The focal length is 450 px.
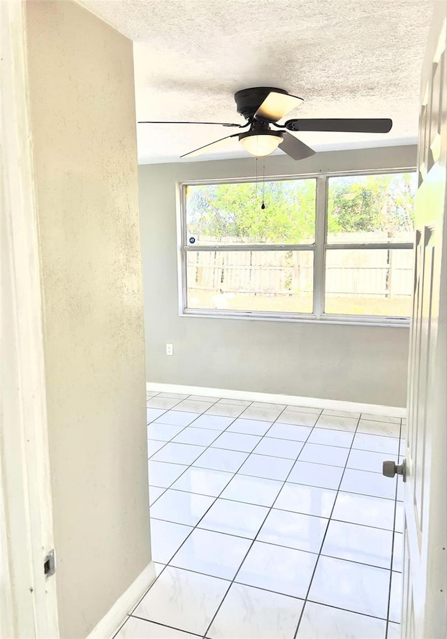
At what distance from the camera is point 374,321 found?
4121 millimetres

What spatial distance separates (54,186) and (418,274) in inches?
42.7

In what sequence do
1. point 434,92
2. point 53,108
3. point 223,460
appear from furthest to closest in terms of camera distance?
point 223,460
point 53,108
point 434,92

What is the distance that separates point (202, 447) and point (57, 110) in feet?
8.78

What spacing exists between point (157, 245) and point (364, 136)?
7.28 feet

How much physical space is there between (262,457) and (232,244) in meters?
2.13

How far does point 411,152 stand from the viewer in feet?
12.4

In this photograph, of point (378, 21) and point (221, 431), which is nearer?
point (378, 21)

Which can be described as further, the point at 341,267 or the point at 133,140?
the point at 341,267

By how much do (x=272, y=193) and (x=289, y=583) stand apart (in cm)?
329

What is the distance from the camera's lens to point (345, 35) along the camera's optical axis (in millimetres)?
1777

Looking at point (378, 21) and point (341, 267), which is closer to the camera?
point (378, 21)

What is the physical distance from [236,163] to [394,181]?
4.73 ft

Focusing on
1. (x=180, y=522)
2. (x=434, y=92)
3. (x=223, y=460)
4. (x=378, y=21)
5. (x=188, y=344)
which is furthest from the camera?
(x=188, y=344)

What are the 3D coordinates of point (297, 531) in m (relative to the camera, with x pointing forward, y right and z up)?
(2.43, 0.40, -1.14)

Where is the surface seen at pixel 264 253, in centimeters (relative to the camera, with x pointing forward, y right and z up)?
(442, 40, 64)

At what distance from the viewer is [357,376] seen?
13.7ft

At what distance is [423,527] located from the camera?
0.76 metres

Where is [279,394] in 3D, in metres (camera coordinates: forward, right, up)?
(4.46, 0.55, -0.74)

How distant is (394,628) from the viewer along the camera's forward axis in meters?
1.79

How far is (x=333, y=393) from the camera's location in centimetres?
428

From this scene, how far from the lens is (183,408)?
14.3ft

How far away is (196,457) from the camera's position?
3309 mm
